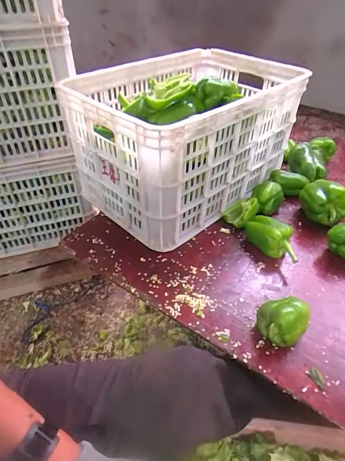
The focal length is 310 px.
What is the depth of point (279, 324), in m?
0.498
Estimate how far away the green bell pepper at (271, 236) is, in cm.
67.4
